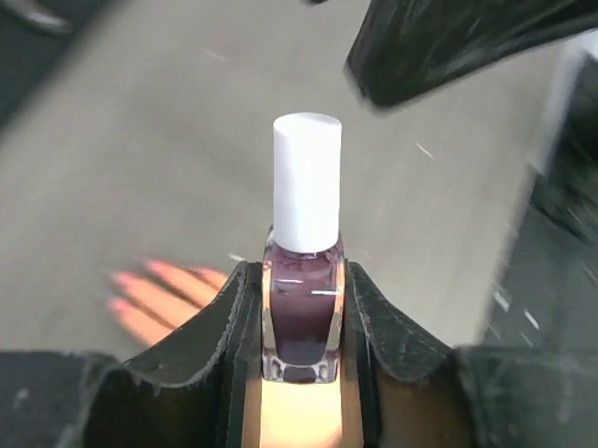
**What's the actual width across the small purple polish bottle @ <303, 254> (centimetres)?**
About 1.9 cm

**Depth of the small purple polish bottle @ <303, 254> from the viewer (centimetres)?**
About 11.6 cm

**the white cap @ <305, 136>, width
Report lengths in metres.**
About 0.015 m

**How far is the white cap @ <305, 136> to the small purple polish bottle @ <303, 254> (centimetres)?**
About 2.9 cm

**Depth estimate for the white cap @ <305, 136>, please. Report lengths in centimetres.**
About 10.3 cm

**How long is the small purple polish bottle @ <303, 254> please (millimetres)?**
About 67 mm

